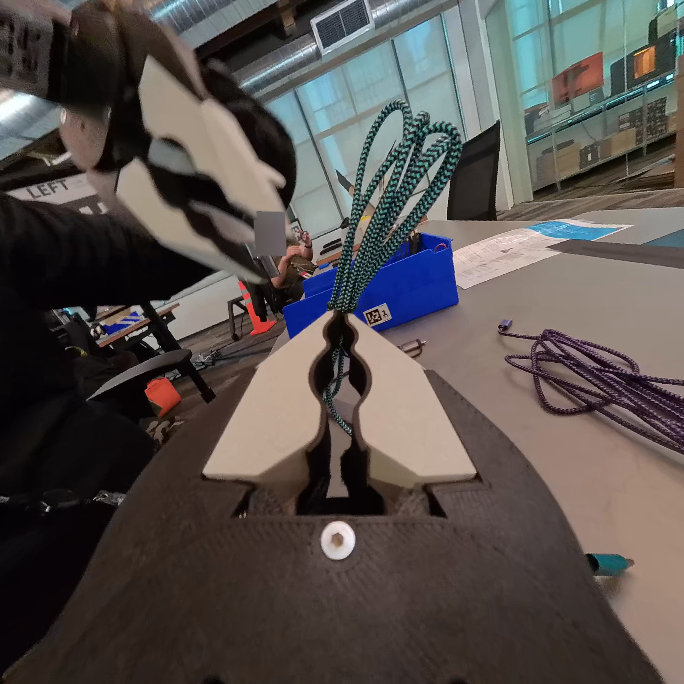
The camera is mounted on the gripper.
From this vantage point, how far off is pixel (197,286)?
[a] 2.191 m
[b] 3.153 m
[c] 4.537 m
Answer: c
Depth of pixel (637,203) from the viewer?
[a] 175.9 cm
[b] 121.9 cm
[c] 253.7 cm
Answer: c
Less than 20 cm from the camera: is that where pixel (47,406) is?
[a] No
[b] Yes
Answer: a
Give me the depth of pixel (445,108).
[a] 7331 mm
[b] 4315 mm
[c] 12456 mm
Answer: b
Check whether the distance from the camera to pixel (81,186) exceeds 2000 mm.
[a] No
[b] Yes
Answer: a
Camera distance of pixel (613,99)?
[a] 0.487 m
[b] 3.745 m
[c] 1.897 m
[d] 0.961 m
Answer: b
